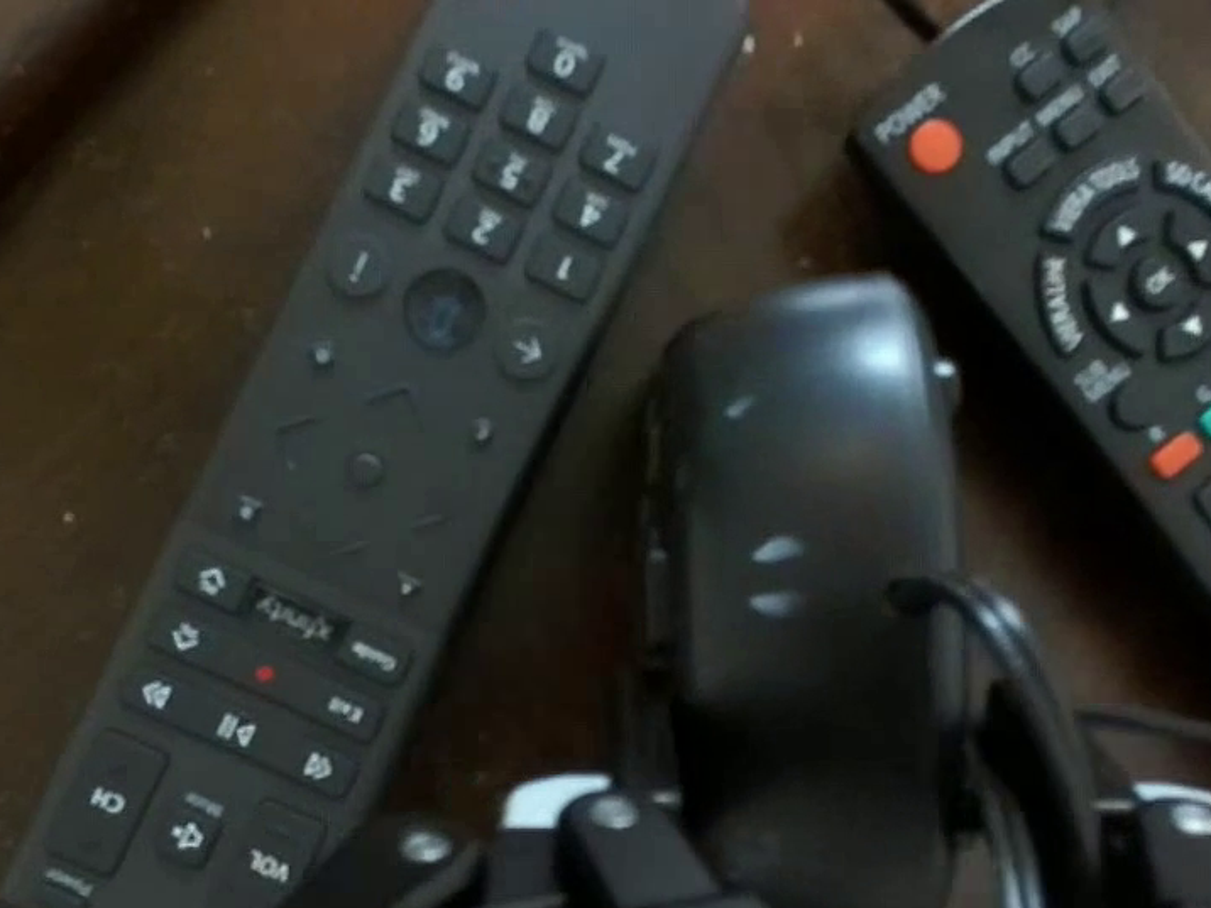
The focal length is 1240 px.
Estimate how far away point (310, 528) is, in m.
0.18
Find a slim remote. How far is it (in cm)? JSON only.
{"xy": [222, 771], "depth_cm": 17.8}
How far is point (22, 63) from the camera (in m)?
0.19
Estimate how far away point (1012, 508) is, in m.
0.22
